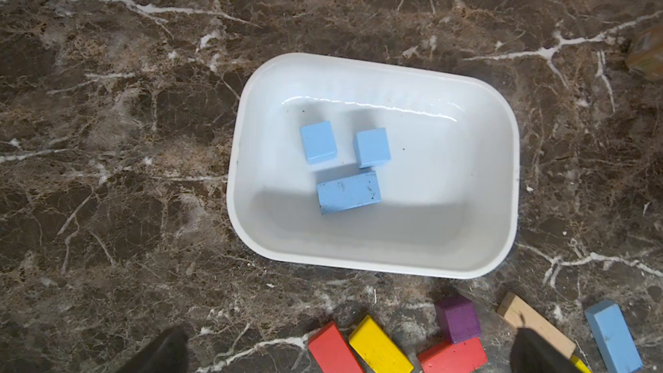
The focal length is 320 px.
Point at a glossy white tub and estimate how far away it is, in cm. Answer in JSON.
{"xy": [450, 185], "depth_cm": 34.1}
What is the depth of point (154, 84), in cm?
33.0
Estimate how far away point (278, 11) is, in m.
0.352
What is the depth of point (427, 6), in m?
0.368
